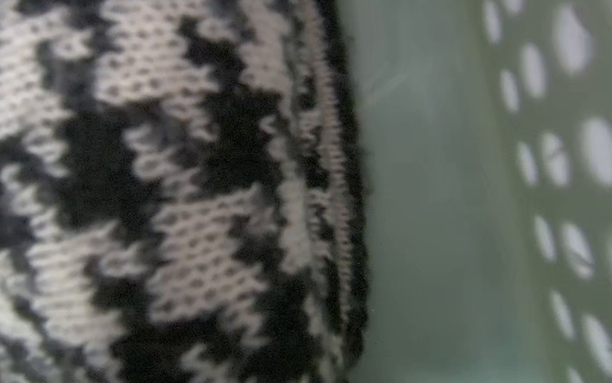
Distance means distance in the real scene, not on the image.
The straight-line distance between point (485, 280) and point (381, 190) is 3 centimeters.
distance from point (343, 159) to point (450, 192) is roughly 3 centimeters
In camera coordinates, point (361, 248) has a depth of 11 centimeters.
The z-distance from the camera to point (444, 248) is 11 centimeters.
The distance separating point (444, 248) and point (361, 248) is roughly 2 centimeters.
